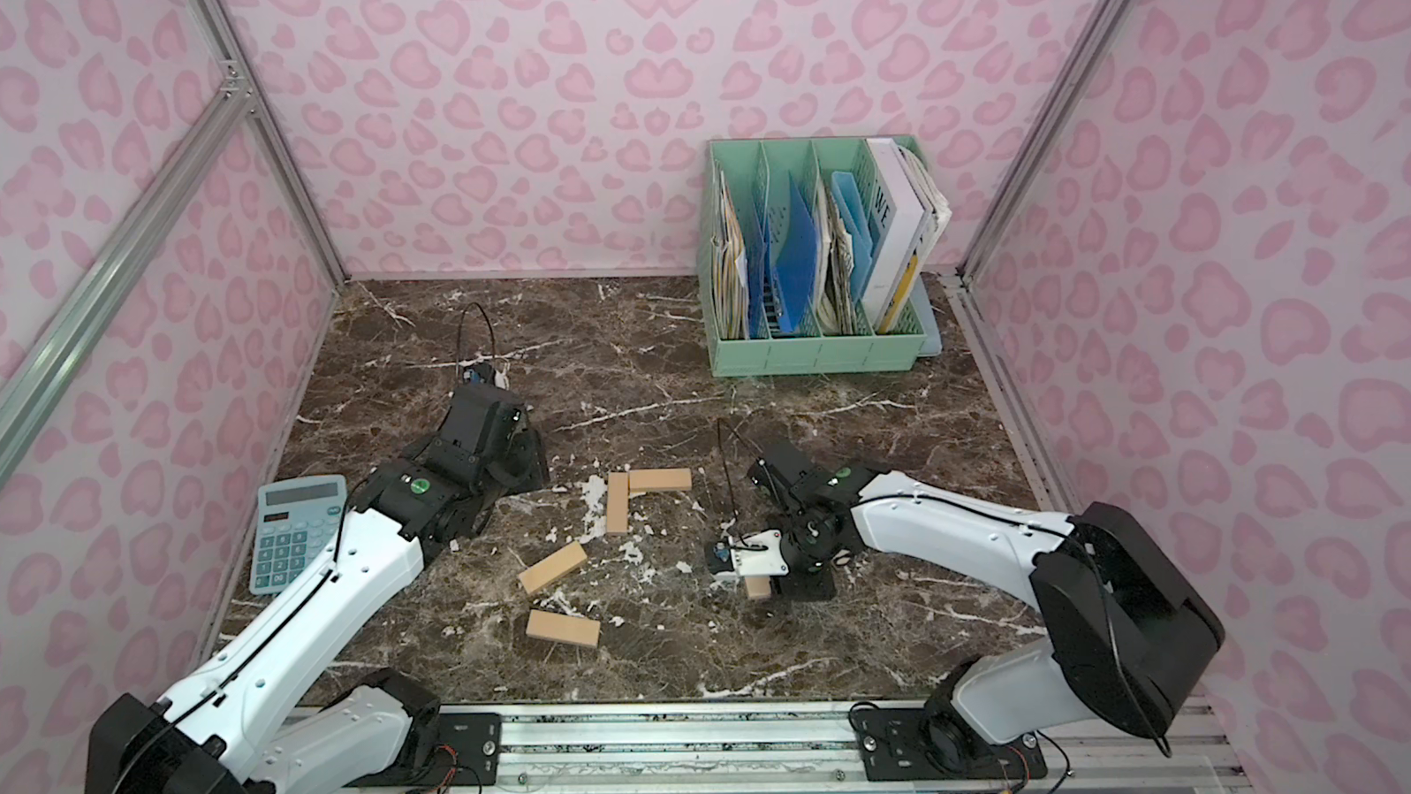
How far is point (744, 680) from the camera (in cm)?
79.9
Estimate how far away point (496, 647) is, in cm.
82.7
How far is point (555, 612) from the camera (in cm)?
85.0
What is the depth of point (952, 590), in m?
0.867
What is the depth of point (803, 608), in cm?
85.4
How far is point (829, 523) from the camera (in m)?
0.641
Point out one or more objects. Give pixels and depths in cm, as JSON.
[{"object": "wooden block", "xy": [545, 571], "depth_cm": 87.9}, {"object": "blue folder in organizer", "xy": [797, 314], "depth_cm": 111.2}, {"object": "wooden block", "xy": [559, 626], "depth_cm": 83.0}, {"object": "green file organizer", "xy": [810, 253], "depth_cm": 98.7}, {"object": "white book in organizer", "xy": [889, 287], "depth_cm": 106.0}]
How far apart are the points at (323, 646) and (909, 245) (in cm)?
89.5
